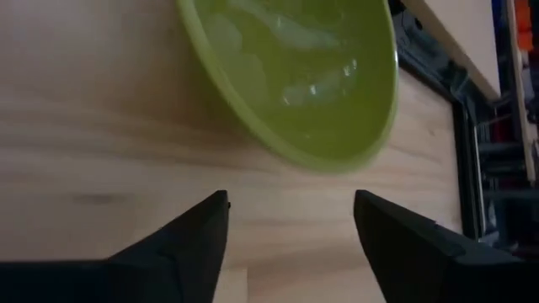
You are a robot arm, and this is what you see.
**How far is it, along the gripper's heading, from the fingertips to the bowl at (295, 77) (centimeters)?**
about 14.7 centimeters

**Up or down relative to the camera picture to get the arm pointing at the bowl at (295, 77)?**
up

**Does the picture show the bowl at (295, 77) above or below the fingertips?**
above

